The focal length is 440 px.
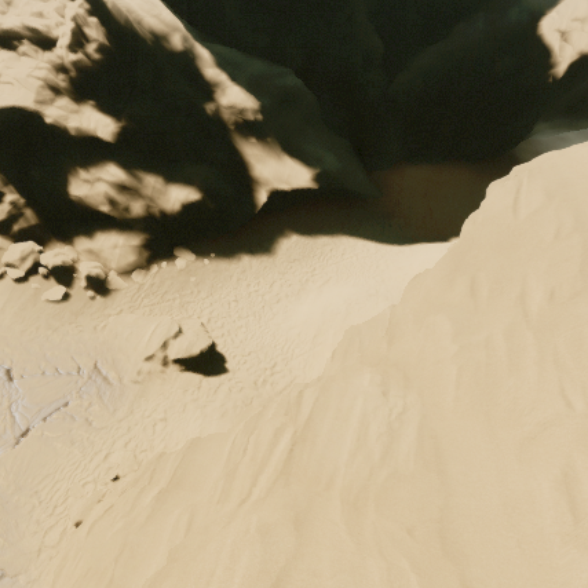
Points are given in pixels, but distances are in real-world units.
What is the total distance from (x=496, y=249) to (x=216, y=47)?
20.9 m

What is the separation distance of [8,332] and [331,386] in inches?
574

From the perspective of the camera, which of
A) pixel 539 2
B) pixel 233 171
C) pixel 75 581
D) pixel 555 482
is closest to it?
pixel 555 482

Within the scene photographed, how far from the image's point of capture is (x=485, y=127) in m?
30.1

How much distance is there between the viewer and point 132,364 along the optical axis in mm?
17102

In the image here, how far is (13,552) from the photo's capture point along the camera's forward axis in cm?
1218

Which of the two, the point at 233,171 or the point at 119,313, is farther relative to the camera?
the point at 233,171

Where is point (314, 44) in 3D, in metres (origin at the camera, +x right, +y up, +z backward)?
(1.29, 17.01, -30.36)

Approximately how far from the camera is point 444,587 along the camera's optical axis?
20.8ft

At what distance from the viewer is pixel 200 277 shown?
22360 millimetres

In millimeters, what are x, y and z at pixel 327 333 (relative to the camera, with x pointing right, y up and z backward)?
(1428, -1831, -20277)

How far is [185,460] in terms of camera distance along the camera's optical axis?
14.2m

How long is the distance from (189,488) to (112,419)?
14.7ft

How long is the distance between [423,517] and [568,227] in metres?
7.69

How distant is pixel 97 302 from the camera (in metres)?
19.6

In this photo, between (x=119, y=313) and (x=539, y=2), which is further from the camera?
(x=539, y=2)

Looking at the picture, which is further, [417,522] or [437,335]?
[437,335]

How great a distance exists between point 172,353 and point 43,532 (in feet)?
23.7

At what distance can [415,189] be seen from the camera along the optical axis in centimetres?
3037

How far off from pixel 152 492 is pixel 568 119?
33.9 m

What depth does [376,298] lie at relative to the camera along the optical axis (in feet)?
73.2

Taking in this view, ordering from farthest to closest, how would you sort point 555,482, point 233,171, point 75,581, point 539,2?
point 539,2 → point 233,171 → point 75,581 → point 555,482

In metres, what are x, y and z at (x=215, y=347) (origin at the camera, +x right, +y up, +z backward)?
(-3.53, -2.38, -19.23)
